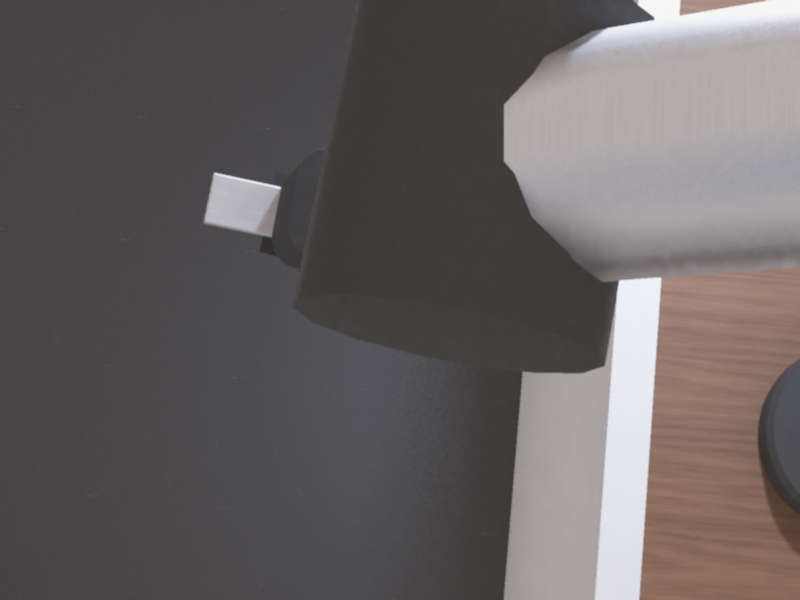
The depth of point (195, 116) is 2.046 m.
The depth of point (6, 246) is 2.020 m.
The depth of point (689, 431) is 1.030 m.
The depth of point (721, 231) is 0.411 m.
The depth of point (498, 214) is 0.431 m.
